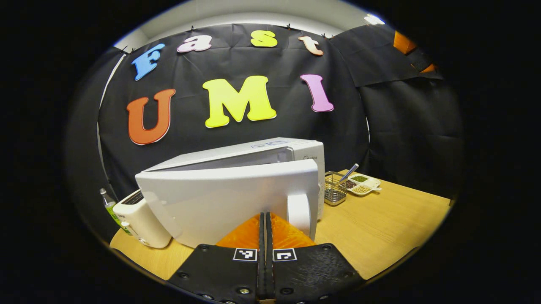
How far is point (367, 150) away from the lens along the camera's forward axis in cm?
81.6

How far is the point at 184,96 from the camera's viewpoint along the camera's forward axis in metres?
0.501

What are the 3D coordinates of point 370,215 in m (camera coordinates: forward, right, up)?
(0.268, 0.294, -0.203)

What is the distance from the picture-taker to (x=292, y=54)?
2.063ft

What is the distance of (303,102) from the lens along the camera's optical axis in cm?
68.4

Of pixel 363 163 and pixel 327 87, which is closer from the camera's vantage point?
pixel 327 87

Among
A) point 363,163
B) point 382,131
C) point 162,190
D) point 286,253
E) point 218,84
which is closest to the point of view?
point 286,253

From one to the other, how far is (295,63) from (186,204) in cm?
90.9

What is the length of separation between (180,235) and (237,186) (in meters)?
0.177

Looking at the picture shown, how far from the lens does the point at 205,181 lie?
5.22 inches

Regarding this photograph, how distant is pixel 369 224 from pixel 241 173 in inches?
14.33

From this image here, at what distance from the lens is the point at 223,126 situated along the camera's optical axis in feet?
1.917

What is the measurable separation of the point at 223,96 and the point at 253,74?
220 millimetres

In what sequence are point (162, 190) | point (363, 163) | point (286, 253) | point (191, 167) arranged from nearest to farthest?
point (286, 253) < point (162, 190) < point (191, 167) < point (363, 163)

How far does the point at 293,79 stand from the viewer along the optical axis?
661 millimetres

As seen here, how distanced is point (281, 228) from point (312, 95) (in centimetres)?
78.0

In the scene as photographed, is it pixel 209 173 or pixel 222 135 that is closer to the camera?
pixel 209 173

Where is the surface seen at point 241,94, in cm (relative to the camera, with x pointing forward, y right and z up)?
(59.9, -13.5, 33.2)

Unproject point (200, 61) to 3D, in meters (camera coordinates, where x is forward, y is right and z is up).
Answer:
(0.496, -0.374, 0.575)

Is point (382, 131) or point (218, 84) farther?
point (382, 131)

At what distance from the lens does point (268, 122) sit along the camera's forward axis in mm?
654

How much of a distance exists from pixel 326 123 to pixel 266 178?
712mm

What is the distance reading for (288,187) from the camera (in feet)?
0.445
